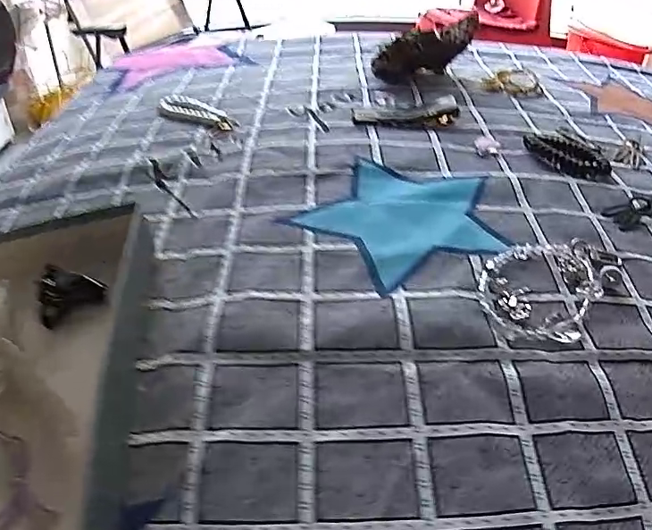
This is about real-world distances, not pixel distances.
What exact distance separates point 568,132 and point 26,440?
42.5 cm

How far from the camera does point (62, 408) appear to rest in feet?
0.662

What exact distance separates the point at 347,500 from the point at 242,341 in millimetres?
89

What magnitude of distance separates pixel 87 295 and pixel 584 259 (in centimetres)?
26.1

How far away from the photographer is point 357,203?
325 millimetres

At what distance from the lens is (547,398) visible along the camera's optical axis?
210 millimetres

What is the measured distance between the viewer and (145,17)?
159.5 cm

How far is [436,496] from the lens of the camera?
0.590 ft

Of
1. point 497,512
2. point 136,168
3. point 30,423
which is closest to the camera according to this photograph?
point 497,512

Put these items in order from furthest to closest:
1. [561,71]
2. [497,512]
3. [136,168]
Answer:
[561,71] > [136,168] > [497,512]

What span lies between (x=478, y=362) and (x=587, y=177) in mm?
203

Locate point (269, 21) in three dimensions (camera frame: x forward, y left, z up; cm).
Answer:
(201.9, 22.5, 96.9)

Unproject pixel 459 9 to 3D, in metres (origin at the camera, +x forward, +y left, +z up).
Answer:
(1.741, -0.433, 0.913)

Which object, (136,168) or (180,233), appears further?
(136,168)

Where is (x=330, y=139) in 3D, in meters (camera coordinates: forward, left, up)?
(0.390, -0.003, 0.090)

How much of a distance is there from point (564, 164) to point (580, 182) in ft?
0.068

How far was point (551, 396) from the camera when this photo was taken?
0.211 m

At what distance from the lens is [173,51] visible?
2.050 feet

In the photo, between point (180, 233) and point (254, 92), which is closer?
point (180, 233)

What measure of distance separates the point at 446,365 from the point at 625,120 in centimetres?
36.2

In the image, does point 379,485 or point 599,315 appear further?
point 599,315

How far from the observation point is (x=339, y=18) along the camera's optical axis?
6.779ft

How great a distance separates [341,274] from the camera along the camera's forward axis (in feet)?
0.902
